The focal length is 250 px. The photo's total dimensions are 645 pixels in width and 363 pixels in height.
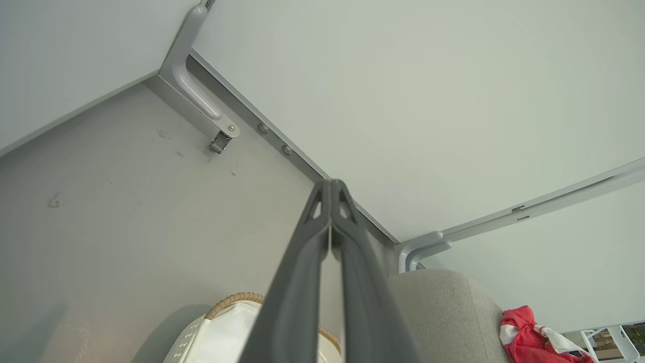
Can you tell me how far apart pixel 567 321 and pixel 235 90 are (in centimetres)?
173.8

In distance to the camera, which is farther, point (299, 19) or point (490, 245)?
point (490, 245)

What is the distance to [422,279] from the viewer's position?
2.050ft

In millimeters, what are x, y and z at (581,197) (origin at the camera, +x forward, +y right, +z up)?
(670, 746, -67)

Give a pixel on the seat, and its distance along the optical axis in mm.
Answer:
(443, 312), 535 mm

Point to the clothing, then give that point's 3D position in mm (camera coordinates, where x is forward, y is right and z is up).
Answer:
(529,337), at (469, 419, -331)

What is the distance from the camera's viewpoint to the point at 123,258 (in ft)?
1.28

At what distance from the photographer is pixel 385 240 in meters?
0.98

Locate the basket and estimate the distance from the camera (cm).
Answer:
[221, 322], 36.0 cm

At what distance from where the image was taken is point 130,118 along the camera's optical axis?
495 millimetres

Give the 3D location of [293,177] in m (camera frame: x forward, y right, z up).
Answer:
(0.782, -0.092, -0.012)

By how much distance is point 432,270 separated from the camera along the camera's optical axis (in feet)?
2.12

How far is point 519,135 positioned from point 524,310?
1.332ft

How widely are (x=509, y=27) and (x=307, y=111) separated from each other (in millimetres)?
463

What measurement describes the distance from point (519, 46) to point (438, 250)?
69.1 centimetres

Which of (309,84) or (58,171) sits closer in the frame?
(58,171)

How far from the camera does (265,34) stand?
54.5 centimetres

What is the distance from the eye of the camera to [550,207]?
0.71 m

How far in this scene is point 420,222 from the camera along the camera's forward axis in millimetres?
845
